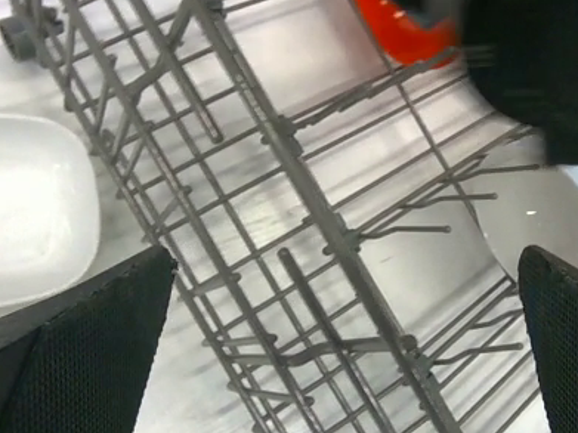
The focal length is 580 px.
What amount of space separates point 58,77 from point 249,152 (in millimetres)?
129

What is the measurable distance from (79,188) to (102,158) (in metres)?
0.022

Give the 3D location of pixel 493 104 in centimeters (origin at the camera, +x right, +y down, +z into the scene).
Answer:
(4.6, -2.5, 12.5)

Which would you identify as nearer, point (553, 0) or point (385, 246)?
point (553, 0)

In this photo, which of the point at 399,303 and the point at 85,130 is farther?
the point at 399,303

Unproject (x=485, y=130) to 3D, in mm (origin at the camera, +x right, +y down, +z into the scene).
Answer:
(176, -77, 495)

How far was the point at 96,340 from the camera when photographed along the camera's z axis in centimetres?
11.8

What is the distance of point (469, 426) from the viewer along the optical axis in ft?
1.413

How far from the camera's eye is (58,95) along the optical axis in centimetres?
38.8

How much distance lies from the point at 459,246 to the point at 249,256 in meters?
0.177

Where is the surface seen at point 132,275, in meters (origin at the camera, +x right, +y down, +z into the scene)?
(-0.034, 0.013, 0.135)

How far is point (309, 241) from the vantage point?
0.415m

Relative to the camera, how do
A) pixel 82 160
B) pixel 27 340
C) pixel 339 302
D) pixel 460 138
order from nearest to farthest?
1. pixel 27 340
2. pixel 82 160
3. pixel 339 302
4. pixel 460 138

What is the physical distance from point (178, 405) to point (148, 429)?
0.021 m

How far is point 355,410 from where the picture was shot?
40.0cm

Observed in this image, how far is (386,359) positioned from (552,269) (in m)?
0.311

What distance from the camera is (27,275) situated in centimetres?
34.6

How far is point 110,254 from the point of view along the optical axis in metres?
0.375

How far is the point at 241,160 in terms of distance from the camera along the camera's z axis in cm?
41.2

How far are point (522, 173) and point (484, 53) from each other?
29.4cm

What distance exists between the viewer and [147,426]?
36.1cm

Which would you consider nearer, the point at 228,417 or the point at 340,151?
the point at 228,417

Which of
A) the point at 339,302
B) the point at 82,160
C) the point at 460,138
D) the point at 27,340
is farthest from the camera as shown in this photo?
the point at 460,138
